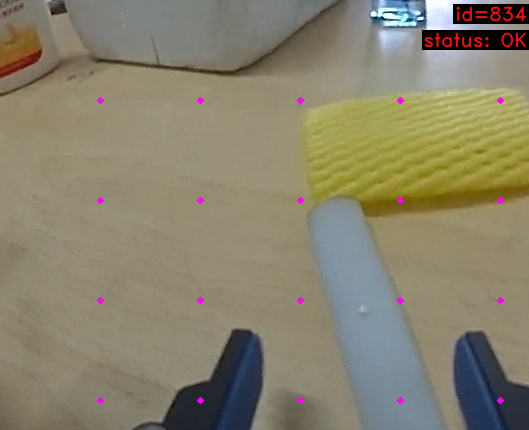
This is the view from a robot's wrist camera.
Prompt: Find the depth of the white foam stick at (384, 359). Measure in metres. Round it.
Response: 0.13 m

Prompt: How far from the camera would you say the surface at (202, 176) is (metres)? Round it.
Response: 0.22 m

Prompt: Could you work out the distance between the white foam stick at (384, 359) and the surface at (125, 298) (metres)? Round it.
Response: 0.10 m

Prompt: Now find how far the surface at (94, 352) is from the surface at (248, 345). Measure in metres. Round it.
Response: 0.08 m

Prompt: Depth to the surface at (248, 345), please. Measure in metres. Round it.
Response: 0.11 m

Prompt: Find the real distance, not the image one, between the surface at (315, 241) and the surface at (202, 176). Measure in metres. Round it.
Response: 0.07 m

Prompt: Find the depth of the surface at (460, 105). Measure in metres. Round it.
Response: 0.20 m

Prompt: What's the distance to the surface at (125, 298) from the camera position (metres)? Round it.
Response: 0.18 m

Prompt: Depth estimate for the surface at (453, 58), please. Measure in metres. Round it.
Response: 0.27 m

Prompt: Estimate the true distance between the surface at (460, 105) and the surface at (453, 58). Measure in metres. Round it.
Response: 0.09 m

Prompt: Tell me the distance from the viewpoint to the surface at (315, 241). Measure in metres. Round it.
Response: 0.18 m

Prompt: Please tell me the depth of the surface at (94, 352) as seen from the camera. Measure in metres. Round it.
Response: 0.16 m

